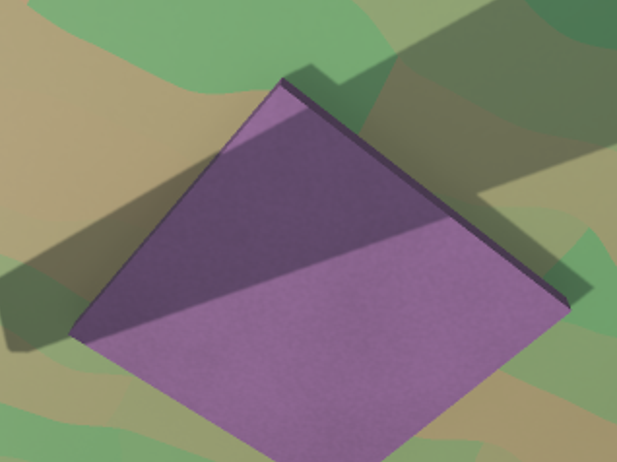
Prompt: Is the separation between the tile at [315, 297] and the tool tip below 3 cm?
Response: yes

